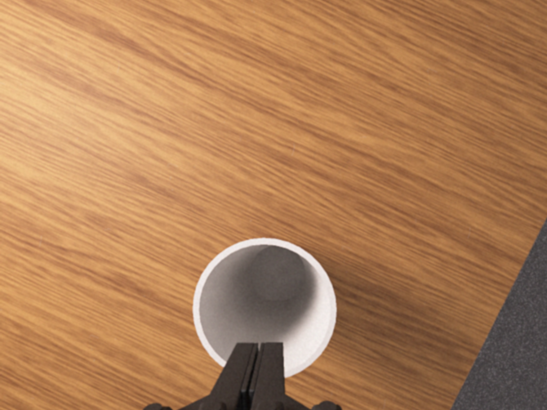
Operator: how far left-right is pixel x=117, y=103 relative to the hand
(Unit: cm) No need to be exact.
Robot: left by 13 cm
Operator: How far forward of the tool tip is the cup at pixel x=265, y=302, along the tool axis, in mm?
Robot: 129 mm
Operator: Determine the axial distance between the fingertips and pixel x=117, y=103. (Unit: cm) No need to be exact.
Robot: 15 cm
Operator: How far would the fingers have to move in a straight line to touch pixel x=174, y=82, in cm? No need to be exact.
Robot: 23 cm
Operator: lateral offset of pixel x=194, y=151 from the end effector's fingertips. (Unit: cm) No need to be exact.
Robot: left by 7 cm
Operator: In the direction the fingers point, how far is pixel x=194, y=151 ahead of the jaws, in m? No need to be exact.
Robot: 0.15 m
